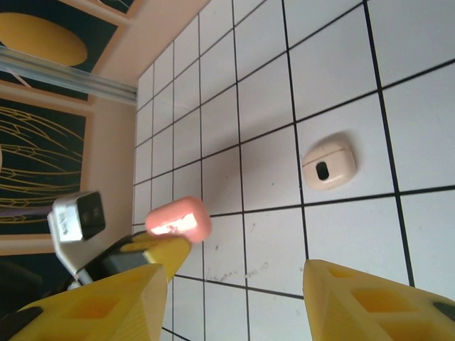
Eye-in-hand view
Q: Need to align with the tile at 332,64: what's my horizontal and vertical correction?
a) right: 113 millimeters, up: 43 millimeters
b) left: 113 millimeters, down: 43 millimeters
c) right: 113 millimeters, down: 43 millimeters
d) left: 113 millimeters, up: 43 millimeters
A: a
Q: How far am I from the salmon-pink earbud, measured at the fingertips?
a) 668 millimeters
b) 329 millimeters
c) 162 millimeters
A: c
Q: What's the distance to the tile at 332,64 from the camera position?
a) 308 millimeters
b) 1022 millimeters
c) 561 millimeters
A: a
